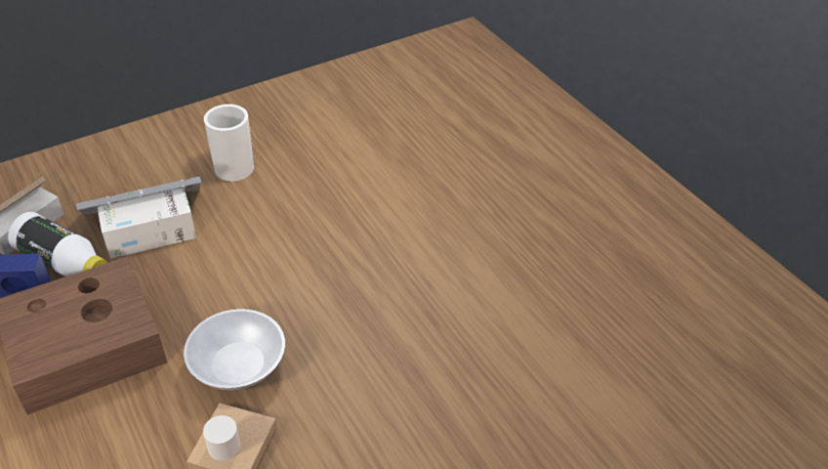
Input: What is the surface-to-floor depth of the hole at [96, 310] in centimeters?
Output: 1.6
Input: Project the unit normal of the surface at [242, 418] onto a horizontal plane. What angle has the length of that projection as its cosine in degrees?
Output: 90
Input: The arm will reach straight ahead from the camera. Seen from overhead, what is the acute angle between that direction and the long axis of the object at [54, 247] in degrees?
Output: 60
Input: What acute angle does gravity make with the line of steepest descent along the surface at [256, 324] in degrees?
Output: 34
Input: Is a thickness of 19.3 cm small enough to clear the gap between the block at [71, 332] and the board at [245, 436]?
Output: nope
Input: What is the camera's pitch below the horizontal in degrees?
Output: 44
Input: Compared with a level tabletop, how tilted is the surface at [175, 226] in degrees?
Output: 90
